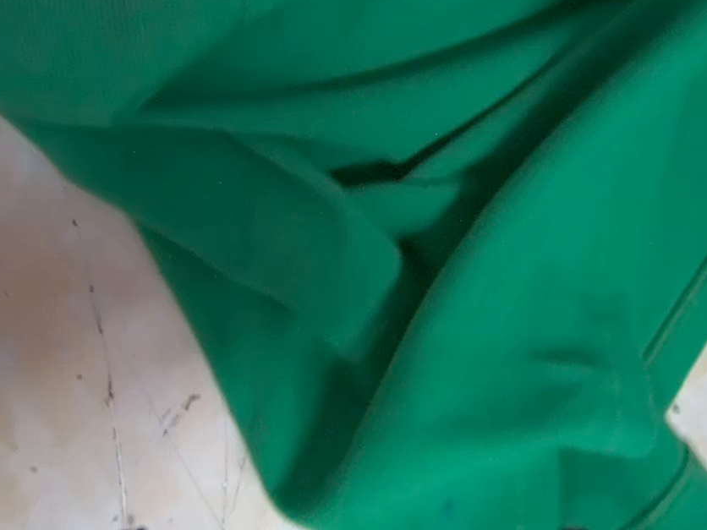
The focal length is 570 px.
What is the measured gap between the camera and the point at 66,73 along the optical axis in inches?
6.40

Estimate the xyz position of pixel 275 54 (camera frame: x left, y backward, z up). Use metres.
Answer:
(0.024, -0.175, 0.062)

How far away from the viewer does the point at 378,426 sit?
0.167 metres

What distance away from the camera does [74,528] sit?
7.24 inches

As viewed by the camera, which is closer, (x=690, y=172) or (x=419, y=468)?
(x=419, y=468)

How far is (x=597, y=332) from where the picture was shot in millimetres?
186

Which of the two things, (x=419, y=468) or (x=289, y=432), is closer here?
(x=419, y=468)

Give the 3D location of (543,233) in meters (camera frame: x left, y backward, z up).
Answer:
(-0.057, -0.172, 0.009)

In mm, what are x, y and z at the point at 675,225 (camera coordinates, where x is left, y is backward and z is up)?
(-111, -197, 13)

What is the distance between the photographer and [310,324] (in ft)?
0.580

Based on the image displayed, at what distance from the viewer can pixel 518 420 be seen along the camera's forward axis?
17.3 centimetres

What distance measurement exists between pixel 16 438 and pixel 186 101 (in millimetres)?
114

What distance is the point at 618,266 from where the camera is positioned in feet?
0.619

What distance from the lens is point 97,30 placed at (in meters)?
0.162

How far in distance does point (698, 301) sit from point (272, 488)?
160mm

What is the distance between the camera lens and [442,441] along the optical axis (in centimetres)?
16.8

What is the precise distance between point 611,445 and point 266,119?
0.470ft

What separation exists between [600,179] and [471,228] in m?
0.044

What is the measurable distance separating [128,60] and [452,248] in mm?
110

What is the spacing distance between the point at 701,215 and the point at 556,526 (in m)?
0.111
